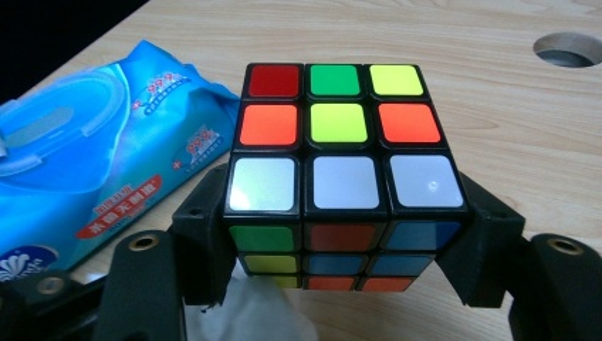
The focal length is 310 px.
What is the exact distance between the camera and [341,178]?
0.075 m

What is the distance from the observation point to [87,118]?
205 mm

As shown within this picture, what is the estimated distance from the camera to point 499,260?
2.72 inches

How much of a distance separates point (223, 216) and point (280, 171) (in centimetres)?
1.7

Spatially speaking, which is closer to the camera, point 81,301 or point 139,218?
point 81,301

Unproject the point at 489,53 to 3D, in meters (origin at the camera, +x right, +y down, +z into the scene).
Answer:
(0.165, -0.102, 0.269)

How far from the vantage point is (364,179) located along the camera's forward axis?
75mm

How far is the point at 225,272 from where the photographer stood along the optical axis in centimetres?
7.7

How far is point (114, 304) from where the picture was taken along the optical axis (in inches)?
1.91

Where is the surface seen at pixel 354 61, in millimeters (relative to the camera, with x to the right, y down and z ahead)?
(52, -104, 297)

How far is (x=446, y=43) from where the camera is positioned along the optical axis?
289 millimetres

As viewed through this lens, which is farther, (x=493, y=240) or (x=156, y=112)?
(x=156, y=112)

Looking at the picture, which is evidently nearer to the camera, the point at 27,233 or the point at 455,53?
the point at 27,233

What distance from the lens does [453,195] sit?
73 millimetres

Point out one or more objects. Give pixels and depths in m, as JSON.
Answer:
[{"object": "desk", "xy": [499, 128], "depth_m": 0.218}, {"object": "wipes pack", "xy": [91, 162], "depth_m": 0.189}, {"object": "cube", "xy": [338, 171], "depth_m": 0.076}]

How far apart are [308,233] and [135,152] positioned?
163mm

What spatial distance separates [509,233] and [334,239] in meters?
0.039

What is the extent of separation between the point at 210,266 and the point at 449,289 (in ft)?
0.466
